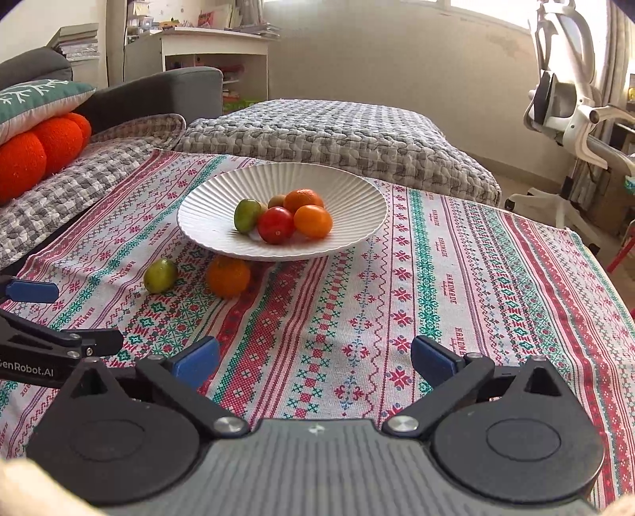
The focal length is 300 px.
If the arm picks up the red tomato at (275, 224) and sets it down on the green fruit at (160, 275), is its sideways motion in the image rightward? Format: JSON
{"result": "no"}
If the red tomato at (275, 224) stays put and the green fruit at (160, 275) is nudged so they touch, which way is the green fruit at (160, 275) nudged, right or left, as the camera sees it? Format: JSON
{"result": "right"}
